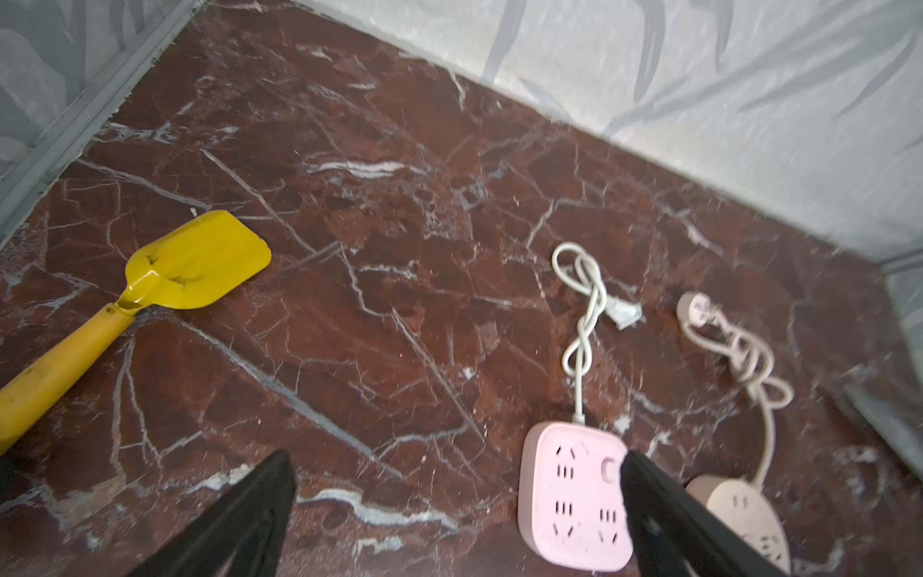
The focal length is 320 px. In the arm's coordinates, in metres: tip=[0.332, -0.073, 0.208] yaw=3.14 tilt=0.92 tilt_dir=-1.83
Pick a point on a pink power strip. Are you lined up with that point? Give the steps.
Pink power strip: at (572, 508)
Going straight down, the gripper lands at: (381, 452)
Offset right in the picture ~ 0.154 m
Offset up in the picture ~ -0.042 m
Picture right, in the arm's axes = (cos(yaw), sin(yaw)) = (cos(3.14), sin(3.14)) = (-1.000, 0.002)
Picture up, in the arm's axes = (-sin(yaw), cos(yaw)) = (-0.002, -1.000)
Move = offset right * picture right + offset up * picture up = 0.154 * (-1.000, 0.002) + (-0.042) * (-0.002, -1.000) = (-0.154, 0.042) m
Goal = tip + move = (0.332, -0.073) + (-0.154, 0.042) = (0.178, -0.031) m
Length of the move = sqrt((-0.154)**2 + 0.042**2) = 0.160 m
Lined up (within 0.02 m)? 0.160 >= 0.02, so no
